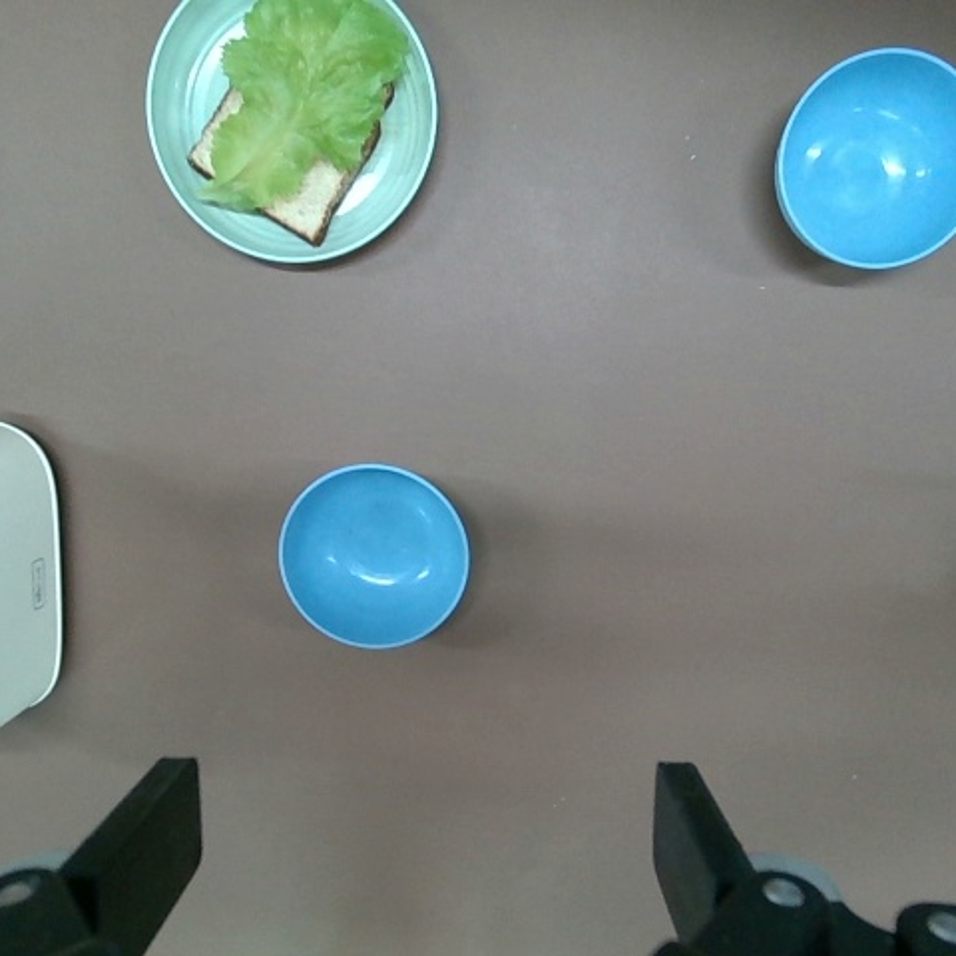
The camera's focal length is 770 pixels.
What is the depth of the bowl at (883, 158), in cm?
47.5
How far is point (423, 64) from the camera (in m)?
0.514
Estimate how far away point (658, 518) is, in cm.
58.4
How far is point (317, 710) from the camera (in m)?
0.623
